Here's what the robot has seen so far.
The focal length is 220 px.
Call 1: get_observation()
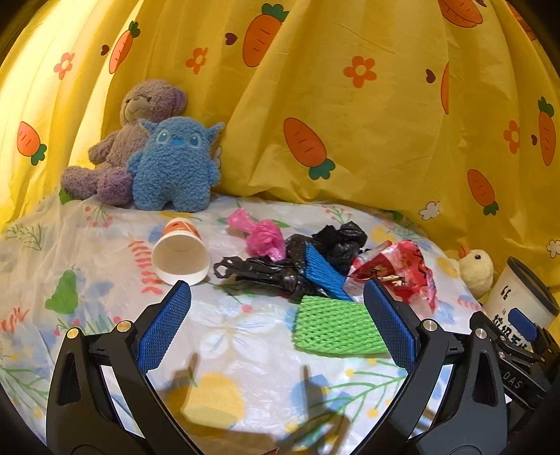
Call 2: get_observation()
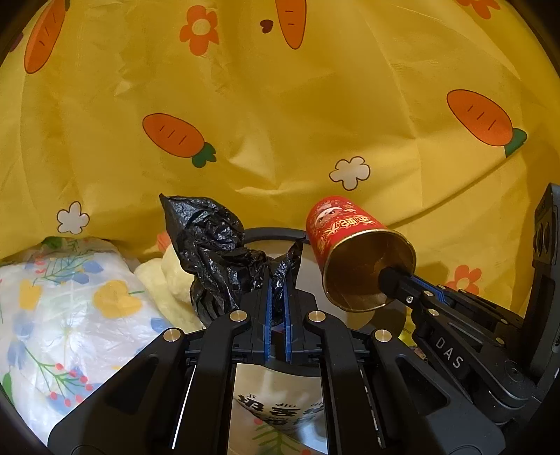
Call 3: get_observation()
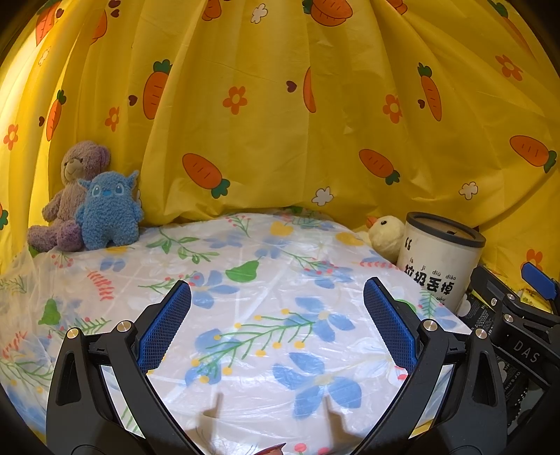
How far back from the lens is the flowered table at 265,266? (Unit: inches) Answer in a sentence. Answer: In camera coordinates, the flowered table at 265,266 has a depth of 16.6 in.
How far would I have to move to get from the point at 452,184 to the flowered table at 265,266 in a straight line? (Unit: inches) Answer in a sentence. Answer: In the real scene, the point at 452,184 and the flowered table at 265,266 are separated by 23.2 in, point to point.
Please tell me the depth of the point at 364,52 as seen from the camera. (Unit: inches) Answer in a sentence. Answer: From where the picture was taken, the point at 364,52 is about 17.0 in away.
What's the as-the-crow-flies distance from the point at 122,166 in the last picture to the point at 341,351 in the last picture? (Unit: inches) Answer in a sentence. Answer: distance from the point at 122,166 in the last picture to the point at 341,351 in the last picture is roughly 26.2 in
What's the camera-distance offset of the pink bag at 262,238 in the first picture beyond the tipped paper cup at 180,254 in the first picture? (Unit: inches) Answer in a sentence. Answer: From the camera, the pink bag at 262,238 in the first picture is more distant than the tipped paper cup at 180,254 in the first picture by 2.7 in.
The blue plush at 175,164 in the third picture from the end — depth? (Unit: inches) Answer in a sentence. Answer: The blue plush at 175,164 in the third picture from the end appears at a camera distance of 14.1 in.
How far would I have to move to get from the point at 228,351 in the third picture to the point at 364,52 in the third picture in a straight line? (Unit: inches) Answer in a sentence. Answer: The actual distance between the point at 228,351 in the third picture and the point at 364,52 in the third picture is close to 29.5 in.
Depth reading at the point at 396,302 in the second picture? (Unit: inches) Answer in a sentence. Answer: The depth of the point at 396,302 in the second picture is 6.7 in.
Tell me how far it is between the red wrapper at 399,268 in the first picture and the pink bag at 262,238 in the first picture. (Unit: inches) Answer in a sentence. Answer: The distance of the red wrapper at 399,268 in the first picture from the pink bag at 262,238 in the first picture is about 7.4 in.
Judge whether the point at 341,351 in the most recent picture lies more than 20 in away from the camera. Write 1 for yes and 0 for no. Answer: 0
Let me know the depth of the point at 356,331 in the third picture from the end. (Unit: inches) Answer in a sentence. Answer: Seen from the camera, the point at 356,331 in the third picture from the end lies at a depth of 7.3 in.
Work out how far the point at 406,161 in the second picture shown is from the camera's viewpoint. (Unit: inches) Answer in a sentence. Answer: The photo places the point at 406,161 in the second picture shown at a depth of 11.5 in.
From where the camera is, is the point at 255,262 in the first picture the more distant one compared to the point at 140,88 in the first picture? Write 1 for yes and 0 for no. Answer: 0
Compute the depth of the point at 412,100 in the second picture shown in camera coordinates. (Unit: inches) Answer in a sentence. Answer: The point at 412,100 in the second picture shown is at a depth of 9.5 in.
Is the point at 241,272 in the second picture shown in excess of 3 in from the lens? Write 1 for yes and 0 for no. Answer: 1
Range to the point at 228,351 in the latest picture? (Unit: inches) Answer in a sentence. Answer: The point at 228,351 in the latest picture has a depth from the camera of 8.7 in.
